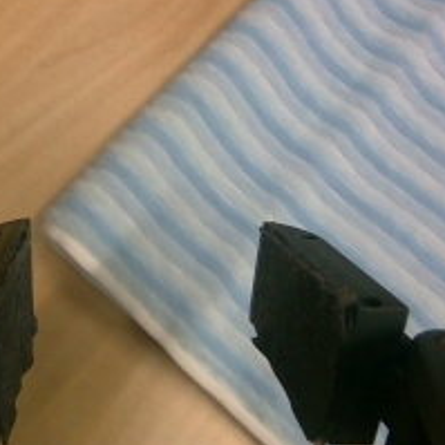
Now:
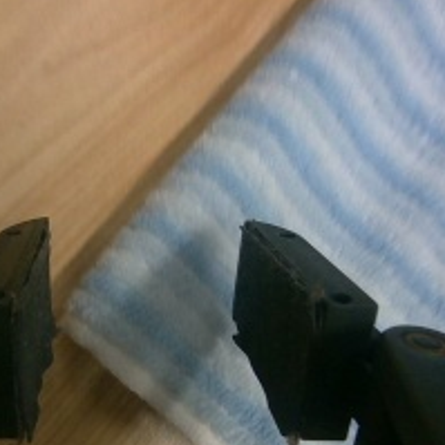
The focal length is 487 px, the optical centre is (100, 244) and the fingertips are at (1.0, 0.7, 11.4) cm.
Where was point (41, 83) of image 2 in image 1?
[37, 76]
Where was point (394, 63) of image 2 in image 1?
[321, 38]
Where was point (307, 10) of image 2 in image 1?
out of view
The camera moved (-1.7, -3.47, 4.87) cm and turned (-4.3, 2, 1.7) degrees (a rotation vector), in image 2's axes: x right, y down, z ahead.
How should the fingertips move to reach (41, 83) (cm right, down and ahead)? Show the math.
In image 1: (37, 76)
Lens distortion: small
With the camera's turn undone = (37, 76) rotated by (4.3, -2, -1.7) degrees = (12, 35)
Shift in y = 35 - 83 = -48 px
Pixels from centre = 35 - 244 = -209 px
Depth = (focal length * move down - pixels from centre * move ahead) / shift = (487 * (-3.47) - (-209) * 4.87) / (-48) = (-1689.89 - (-1017.83)) / (-48) = -672.06 / (-48) = 14.0 cm
Right of the camera = (x - centre x) * depth / focal length = (41 - 100) * 14.0 / 487 = -1.7 cm
Down from the camera = (y - centre y) * depth / focal length = (83 - 244) * 14.0 / 487 = -4.6 cm
Offset = (right, down, depth) - fingertips = (-1.7, -4.6, 14.0) - (1.0, 0.7, 11.4) = (-2.7, -5.3, 2.6) cm
Would the fingertips close on that exact spot? no
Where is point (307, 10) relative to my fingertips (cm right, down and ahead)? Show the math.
In image 1: out of view, so can't triangulate
Depth by eye ≈ 14.3 cm
Right of the camera = (x - centre x) * depth / focal length = (307 - 100) * 14.3 / 487 = 6.1 cm
Down from the camera = (y - centre y) * depth / focal length = (10 - 244) * 14.3 / 487 = -6.9 cm
Offset = (right, down, depth) - fingertips = (6.1, -6.9, 14.3) - (1.0, 0.7, 11.4) = (5.1, -7.6, 2.9) cm
Would the fingertips close on that exact spot? no
